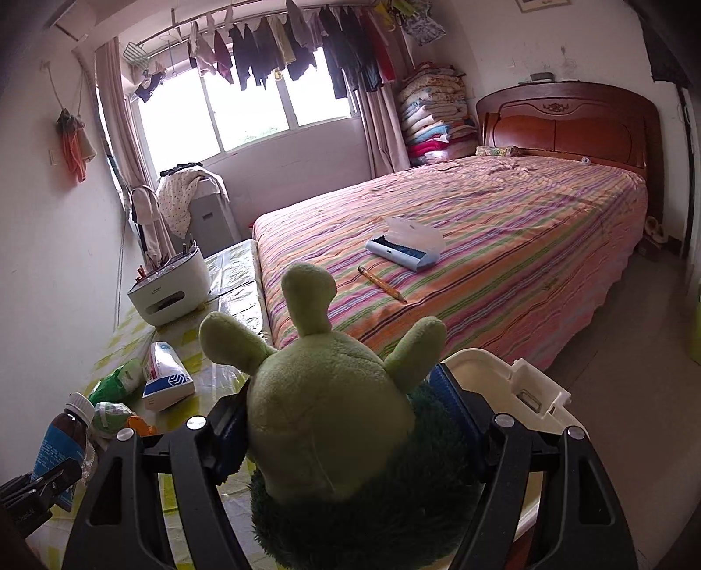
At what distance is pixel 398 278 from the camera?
40.9 centimetres

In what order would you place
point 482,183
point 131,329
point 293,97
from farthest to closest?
point 293,97
point 482,183
point 131,329

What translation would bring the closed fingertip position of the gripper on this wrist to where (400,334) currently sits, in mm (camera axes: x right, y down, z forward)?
(62, 10, 209)

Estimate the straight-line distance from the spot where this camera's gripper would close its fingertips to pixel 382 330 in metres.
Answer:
0.211

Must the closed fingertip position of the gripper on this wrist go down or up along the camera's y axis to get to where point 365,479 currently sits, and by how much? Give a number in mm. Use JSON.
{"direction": "down", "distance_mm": 18}

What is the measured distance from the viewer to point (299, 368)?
8.4 centimetres

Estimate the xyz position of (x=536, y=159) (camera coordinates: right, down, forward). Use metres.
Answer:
(1.234, -0.920, 1.296)

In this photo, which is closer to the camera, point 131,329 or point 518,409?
point 518,409

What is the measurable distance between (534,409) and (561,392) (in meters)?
0.031

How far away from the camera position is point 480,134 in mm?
2001

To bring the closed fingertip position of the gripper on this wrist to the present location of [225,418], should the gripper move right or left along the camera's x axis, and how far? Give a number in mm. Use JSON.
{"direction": "left", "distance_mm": 42}

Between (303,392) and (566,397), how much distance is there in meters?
0.223

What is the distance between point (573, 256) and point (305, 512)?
682 mm

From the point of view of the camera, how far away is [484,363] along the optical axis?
23.8 centimetres

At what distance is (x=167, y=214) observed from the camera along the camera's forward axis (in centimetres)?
164.4

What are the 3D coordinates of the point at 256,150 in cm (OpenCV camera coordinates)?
(-94.1, -147.8, 228.0)

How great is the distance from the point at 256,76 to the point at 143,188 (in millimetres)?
1353

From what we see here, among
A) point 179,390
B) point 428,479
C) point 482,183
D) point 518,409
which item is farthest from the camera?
point 482,183

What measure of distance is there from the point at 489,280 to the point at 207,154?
2754 mm

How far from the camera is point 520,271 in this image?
15.77 inches

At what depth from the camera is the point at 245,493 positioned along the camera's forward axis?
0.576ft

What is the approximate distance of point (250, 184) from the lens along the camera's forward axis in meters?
2.396

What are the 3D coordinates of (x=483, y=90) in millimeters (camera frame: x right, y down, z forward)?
(1231, -1928, 1705)

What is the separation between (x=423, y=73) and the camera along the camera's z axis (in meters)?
1.835

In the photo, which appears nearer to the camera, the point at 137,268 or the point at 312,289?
the point at 312,289

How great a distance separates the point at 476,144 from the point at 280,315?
2.608 m

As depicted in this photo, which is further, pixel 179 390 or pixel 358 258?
pixel 358 258
